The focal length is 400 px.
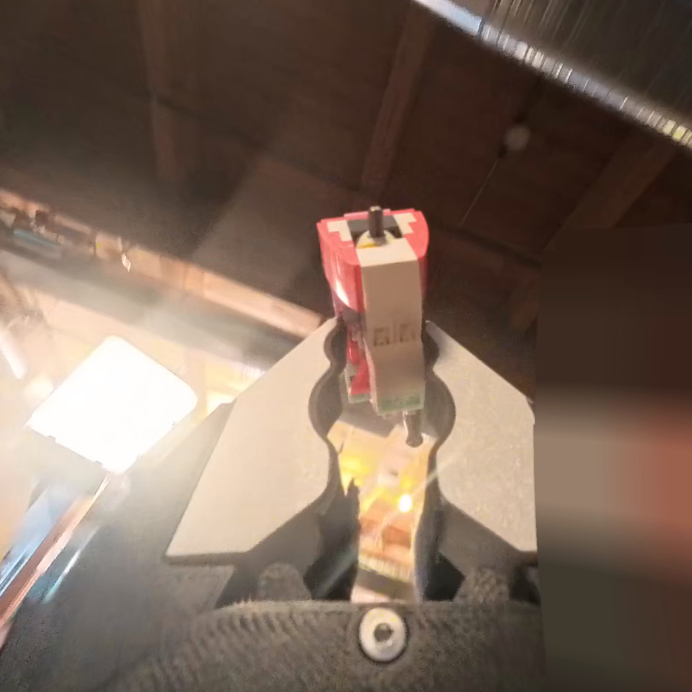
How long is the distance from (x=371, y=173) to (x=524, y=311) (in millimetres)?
1373

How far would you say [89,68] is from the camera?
8.541 ft

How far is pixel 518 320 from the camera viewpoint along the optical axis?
2.726 m

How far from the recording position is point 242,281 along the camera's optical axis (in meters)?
2.796

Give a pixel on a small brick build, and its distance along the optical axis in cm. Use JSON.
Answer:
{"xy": [375, 280], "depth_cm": 10.8}

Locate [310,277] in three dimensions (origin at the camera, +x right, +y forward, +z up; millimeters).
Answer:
(-223, 2785, 457)

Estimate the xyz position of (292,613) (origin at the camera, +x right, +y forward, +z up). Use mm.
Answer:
(-7, 52, -35)

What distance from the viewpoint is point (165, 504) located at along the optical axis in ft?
0.240

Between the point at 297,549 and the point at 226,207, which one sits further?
the point at 226,207

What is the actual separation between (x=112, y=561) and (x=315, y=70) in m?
2.726

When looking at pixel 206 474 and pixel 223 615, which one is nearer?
pixel 223 615

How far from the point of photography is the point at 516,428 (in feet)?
0.273

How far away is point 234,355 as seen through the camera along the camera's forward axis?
113.28 inches

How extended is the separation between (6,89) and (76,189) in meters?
0.640

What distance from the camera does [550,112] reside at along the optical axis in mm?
2014

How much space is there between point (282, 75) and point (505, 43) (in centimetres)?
135.2

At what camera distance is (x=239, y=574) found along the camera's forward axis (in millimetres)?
62

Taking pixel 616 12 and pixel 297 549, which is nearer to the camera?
pixel 297 549
